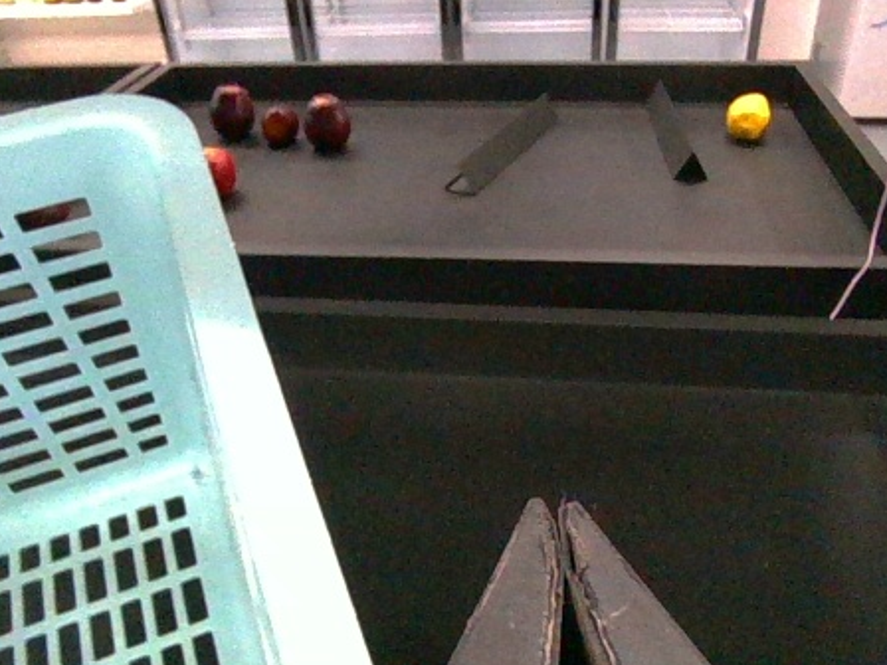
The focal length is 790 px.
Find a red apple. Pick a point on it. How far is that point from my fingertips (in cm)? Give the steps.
Where the fingertips would meet: at (550, 530), depth ~ 10.0 cm
Red apple: at (232, 111), depth ~ 133.1 cm
Ahead = object depth - fingertip depth = 133.1 - 10.0 = 123.1 cm
Right of the fingertips ~ -44.2 cm
Down from the fingertips ~ -43.2 cm
Total distance = sqrt(ahead**2 + right**2 + down**2) = sqrt(123.1**2 + (-44.2)**2 + (-43.2)**2) = 137.7 cm
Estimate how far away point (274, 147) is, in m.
1.316
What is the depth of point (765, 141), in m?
1.304
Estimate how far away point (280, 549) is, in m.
0.169
